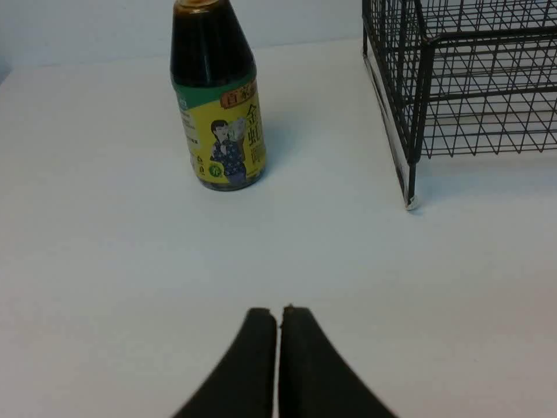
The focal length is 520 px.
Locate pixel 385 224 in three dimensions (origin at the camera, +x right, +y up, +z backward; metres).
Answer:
(0.070, -0.010, -0.344)

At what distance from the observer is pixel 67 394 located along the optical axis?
26.3cm

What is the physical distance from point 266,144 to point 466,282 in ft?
0.635

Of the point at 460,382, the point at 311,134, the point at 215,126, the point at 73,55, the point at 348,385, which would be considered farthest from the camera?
the point at 73,55

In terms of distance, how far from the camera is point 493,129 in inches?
16.37

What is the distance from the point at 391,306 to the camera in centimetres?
29.3

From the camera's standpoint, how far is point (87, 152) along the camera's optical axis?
0.431m

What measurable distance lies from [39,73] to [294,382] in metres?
0.562

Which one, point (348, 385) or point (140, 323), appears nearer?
point (348, 385)

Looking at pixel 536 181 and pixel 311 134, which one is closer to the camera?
pixel 536 181

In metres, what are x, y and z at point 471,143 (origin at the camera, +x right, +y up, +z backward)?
(0.146, 0.050, -0.403)

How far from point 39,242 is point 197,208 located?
0.108 meters

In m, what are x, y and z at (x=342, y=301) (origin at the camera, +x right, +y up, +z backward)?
(0.036, -0.053, -0.298)

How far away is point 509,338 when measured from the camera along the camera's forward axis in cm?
27.3

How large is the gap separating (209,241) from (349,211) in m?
0.097

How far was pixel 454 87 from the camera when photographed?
1.520ft

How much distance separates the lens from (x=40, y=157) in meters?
0.432

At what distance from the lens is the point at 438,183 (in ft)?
1.221

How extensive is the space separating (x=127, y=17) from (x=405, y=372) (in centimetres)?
44.2

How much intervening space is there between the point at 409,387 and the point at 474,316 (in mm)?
59

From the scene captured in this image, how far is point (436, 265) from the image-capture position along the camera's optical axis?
31.4 cm

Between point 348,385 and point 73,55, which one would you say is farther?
point 73,55

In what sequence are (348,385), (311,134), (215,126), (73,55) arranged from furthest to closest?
(73,55), (311,134), (215,126), (348,385)
